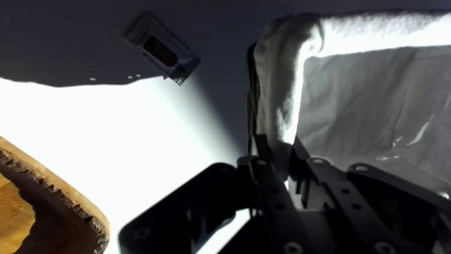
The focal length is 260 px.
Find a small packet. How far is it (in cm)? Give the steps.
Location: (165, 51)
Opposite edges: (134, 24), (189, 74)
Apparent span = sqrt((189 - 134)^2 + (74 - 24)^2) = 74 px
Physical span ≈ 7.6 cm
Distance from the camera = focal length * physical span / apparent span = 260 * 7.6 / 74 = 26.7 cm
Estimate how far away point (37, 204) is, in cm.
30.4
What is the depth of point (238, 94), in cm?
33.1
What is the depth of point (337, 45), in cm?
14.1
